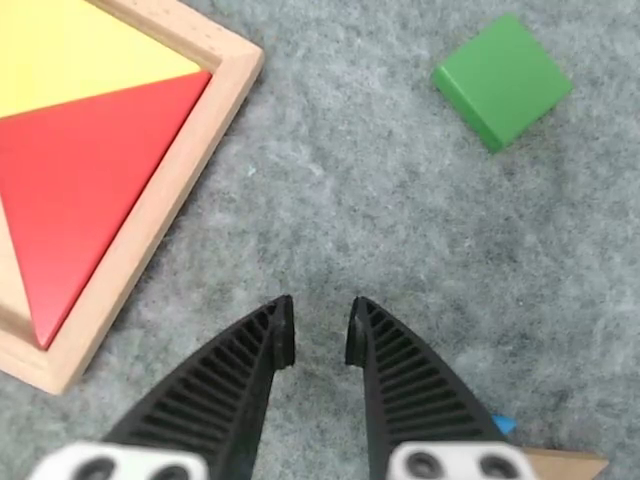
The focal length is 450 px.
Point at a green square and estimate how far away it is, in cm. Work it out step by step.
Location: (502, 81)
Endpoints: (461, 115), (542, 47)
Span in pixels = sqrt((542 - 461)^2 + (115 - 47)^2) = 106 px
Actual span ≈ 3.7 cm
Distance from the camera = focal length * actual span / span in pixels = 450 * 3.7 / 106 = 15.7 cm
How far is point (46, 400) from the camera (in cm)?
13.7
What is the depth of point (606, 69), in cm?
17.0
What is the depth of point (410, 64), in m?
0.160
